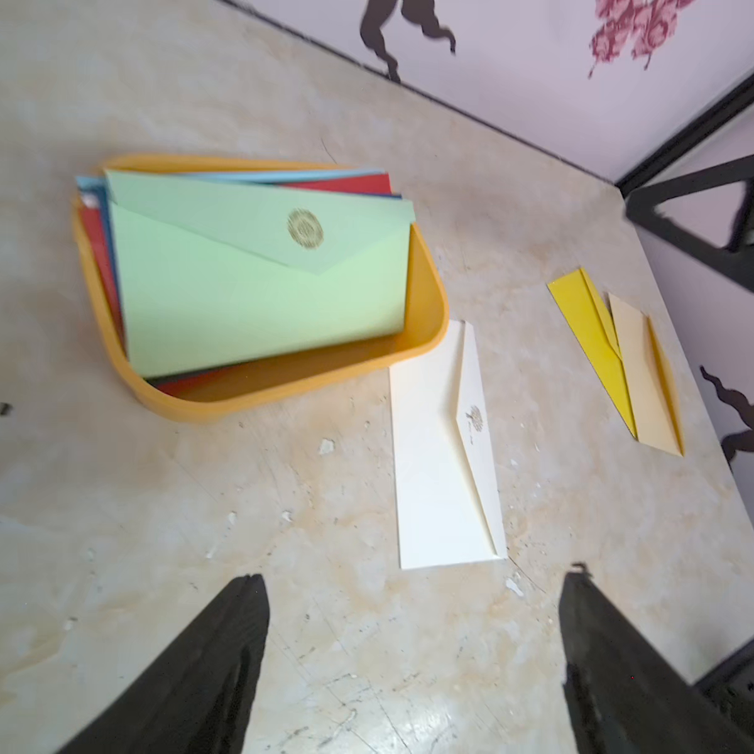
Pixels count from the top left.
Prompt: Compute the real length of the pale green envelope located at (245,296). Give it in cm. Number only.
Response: 21.1

